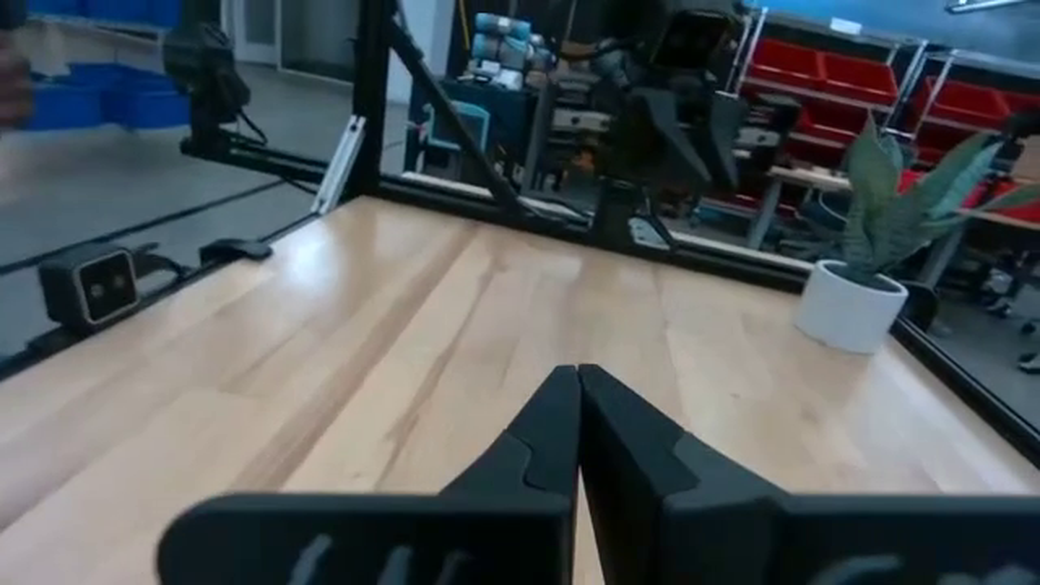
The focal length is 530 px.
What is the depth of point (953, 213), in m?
0.53
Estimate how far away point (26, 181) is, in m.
2.58
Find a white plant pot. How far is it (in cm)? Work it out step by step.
Location: (847, 316)
Endpoints: (837, 348), (858, 285)
Span in the image = √((858 − 837)² + (348 − 285)²) = 66 px
True span ≈ 7.2 cm
Distance = focal length × true span / span in the image = 530 × 7.2 / 66 = 57.8 cm
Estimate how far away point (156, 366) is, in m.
0.34
